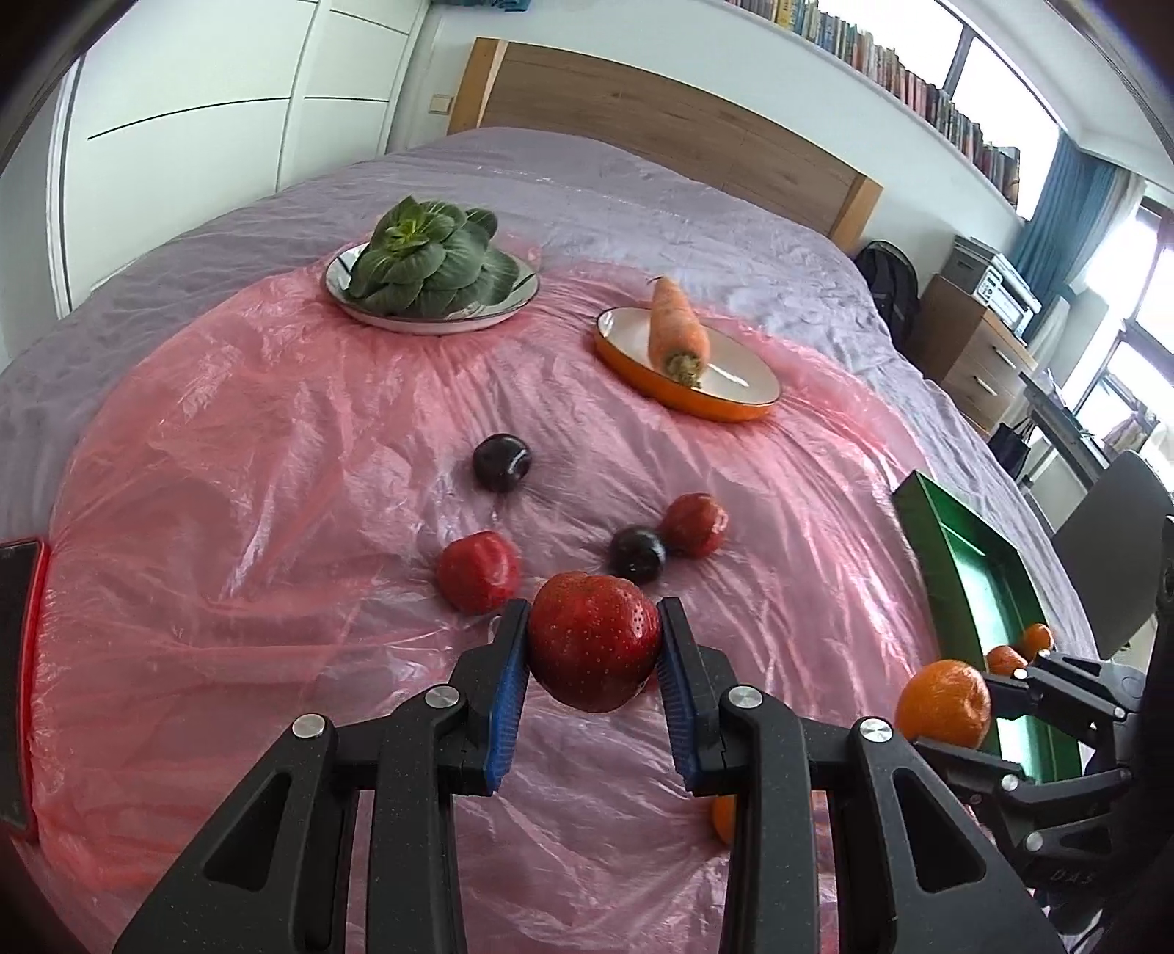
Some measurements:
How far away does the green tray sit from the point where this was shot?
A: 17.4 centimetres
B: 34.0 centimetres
B: 34.0 centimetres
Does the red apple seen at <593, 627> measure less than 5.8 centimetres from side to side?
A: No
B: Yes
B: Yes
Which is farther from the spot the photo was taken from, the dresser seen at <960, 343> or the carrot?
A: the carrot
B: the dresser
B: the dresser
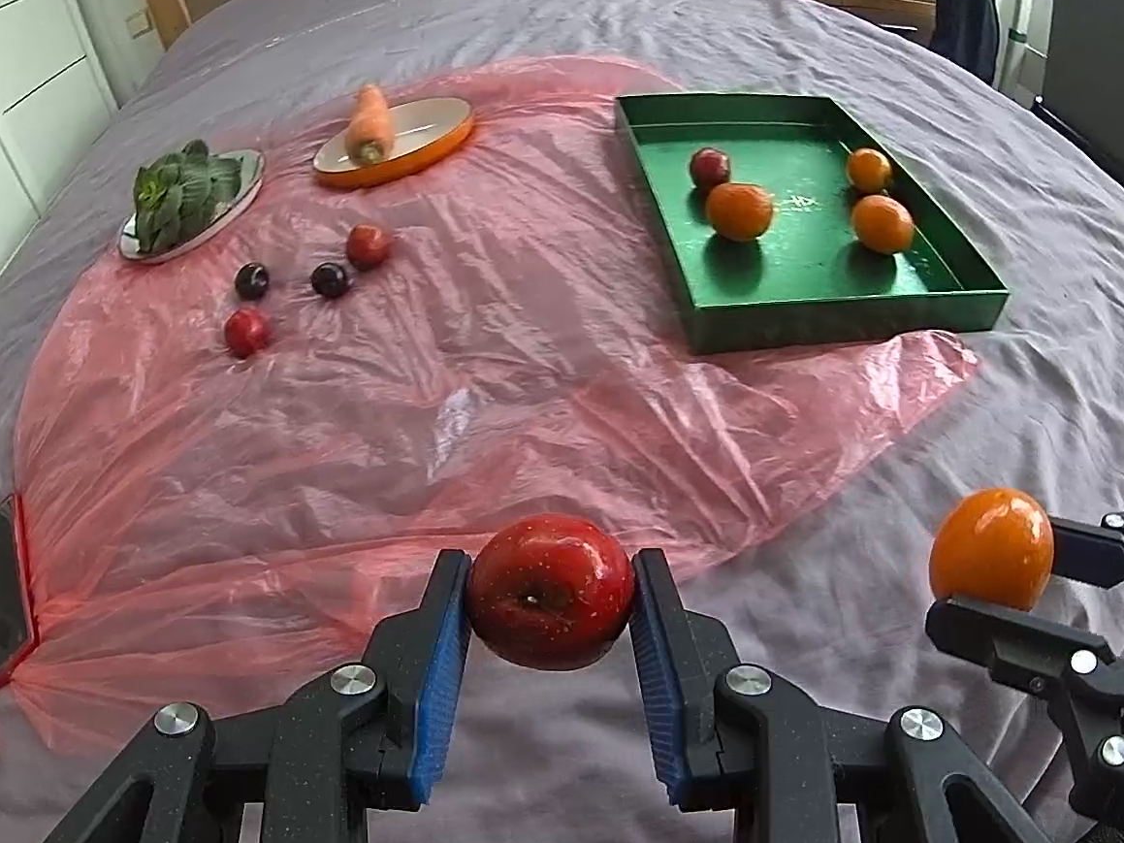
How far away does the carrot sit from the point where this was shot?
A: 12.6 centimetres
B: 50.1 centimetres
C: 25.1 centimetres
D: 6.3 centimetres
B: 50.1 centimetres
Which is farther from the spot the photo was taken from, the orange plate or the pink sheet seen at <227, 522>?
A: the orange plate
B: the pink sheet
A: the orange plate
